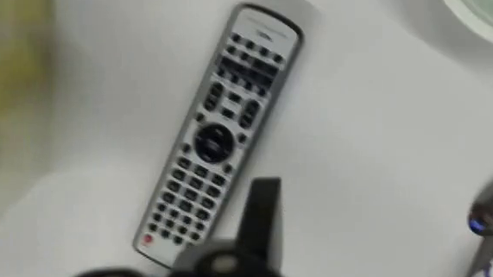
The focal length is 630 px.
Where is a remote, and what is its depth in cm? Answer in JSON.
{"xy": [263, 36], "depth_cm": 42.5}
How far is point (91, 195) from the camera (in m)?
0.491
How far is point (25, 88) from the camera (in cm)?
46.4
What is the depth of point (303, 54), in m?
0.445
